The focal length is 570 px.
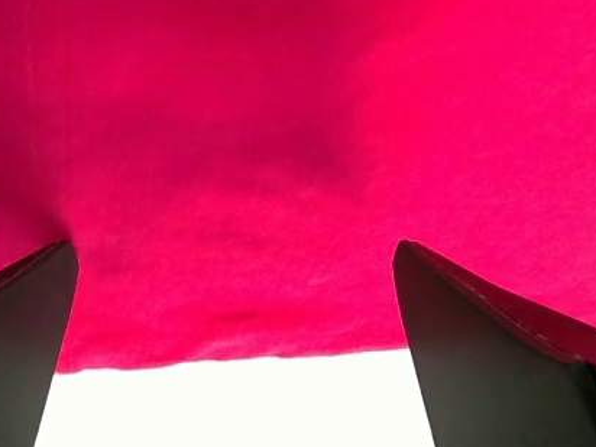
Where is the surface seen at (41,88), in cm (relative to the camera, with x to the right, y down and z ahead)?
(-5.9, -3.0, 12.2)

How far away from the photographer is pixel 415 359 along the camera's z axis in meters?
0.138

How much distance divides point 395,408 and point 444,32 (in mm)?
169

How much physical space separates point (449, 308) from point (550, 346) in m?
0.032

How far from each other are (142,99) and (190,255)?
0.053 m

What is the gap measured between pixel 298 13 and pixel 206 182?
0.165 feet

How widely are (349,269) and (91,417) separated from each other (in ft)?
0.363

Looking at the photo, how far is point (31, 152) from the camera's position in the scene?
0.430 feet

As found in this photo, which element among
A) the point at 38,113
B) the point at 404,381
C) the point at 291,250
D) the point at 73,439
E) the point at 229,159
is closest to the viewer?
the point at 38,113

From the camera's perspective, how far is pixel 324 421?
247 mm

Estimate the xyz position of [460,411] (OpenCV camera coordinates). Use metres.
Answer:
(0.030, 0.035, 0.111)

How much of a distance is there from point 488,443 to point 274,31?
9.2 cm

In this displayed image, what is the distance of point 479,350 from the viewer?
0.333ft

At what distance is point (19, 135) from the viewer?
128mm

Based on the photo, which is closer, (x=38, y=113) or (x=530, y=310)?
(x=530, y=310)

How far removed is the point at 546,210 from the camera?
18.8 centimetres

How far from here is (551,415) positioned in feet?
0.262

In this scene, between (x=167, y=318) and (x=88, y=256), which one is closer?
(x=88, y=256)

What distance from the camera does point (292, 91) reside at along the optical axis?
13.9cm

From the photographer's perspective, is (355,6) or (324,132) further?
(324,132)

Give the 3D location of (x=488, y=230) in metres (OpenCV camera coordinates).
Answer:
(0.059, 0.002, 0.188)

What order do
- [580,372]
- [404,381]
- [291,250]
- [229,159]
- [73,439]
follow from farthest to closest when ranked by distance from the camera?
[404,381] → [73,439] → [291,250] → [229,159] → [580,372]

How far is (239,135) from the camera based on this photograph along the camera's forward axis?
14.3 cm
